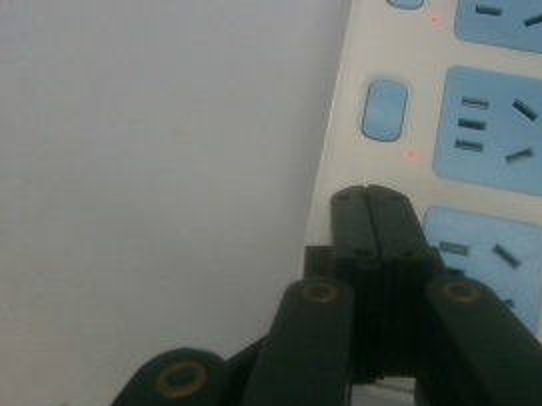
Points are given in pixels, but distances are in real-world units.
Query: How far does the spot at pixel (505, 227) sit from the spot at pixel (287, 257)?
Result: Around 7.2 cm.
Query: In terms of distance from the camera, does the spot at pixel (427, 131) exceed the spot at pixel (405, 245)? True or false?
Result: True
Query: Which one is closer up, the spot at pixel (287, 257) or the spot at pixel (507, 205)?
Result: The spot at pixel (507, 205) is the nearer one.
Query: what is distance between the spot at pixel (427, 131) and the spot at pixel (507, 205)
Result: Just about 3.1 cm.
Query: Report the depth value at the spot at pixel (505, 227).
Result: 11.4 cm, roughly.
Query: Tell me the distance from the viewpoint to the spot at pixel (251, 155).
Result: It's roughly 16.0 cm from the lens.
